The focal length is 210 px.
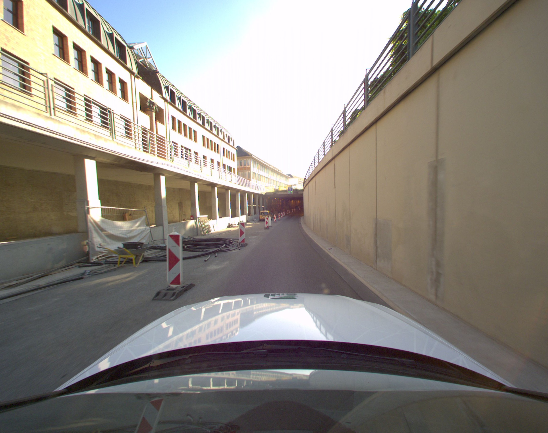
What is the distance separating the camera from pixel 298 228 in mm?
21507

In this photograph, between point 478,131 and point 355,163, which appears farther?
point 355,163

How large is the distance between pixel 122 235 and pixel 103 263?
6.82ft

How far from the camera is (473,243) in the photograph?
2.54 metres

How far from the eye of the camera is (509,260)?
7.07 feet

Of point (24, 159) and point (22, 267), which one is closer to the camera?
point (22, 267)

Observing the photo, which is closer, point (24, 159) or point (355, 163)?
point (355, 163)

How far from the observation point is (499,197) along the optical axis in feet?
7.31

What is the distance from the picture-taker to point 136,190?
15699 mm

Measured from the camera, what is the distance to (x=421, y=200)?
11.4ft

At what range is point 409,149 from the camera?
3.76 meters

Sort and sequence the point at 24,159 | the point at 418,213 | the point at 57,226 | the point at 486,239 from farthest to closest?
the point at 57,226
the point at 24,159
the point at 418,213
the point at 486,239

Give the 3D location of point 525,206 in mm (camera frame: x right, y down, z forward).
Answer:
(2416, -87, 2004)

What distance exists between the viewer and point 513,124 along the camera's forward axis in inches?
81.6

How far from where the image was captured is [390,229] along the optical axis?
4.54 m

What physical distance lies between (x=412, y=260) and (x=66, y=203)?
50.0 feet

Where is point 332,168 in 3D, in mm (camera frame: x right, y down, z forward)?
(2542, -2150, 9470)

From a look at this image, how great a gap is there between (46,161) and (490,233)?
12590 mm

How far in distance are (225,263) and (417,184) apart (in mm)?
5452

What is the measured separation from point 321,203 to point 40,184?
14140mm

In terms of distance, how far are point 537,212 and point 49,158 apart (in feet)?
39.7

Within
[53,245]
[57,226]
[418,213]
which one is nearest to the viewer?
[418,213]

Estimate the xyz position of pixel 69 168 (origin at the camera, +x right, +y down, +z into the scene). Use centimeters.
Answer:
(-942, -208, 927)
